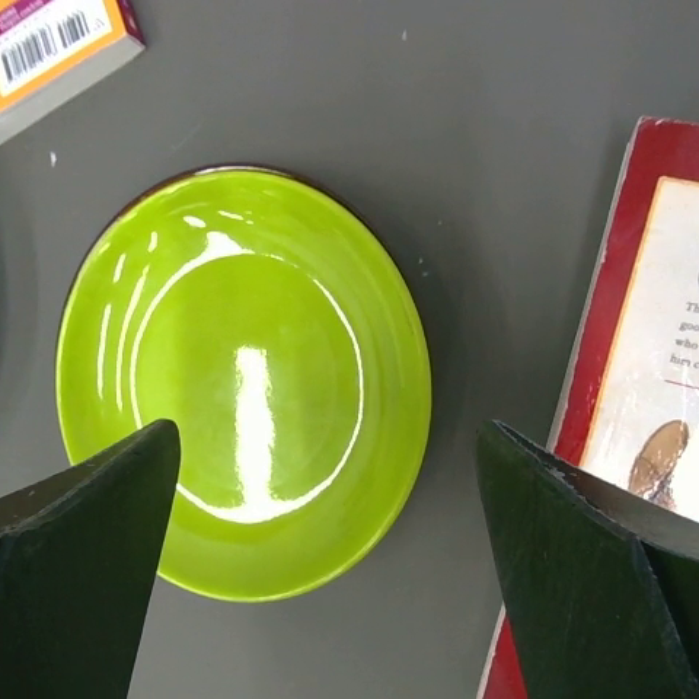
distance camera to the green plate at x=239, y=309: 8.6 in
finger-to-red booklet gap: 4.2 in
